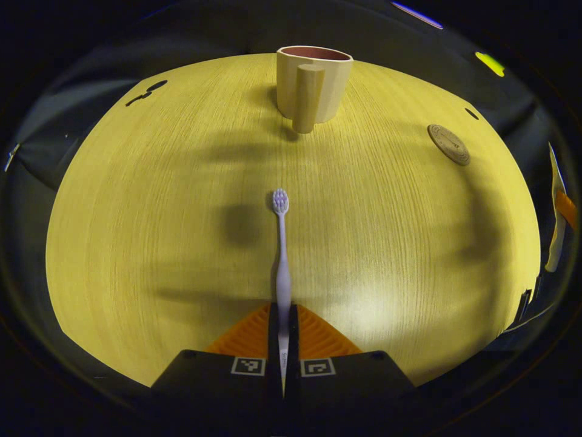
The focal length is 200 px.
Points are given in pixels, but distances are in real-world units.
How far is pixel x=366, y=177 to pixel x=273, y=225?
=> 107 mm
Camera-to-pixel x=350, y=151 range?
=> 190 mm
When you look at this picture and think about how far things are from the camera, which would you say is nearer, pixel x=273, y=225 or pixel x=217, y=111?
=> Pixel x=273, y=225
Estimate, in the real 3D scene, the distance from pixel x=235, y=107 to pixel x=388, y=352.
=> 354 mm
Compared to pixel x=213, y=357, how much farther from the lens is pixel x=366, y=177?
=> 119 mm
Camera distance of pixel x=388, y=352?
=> 123 mm
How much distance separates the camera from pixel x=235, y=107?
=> 204 mm
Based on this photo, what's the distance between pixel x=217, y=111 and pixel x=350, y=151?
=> 174 mm
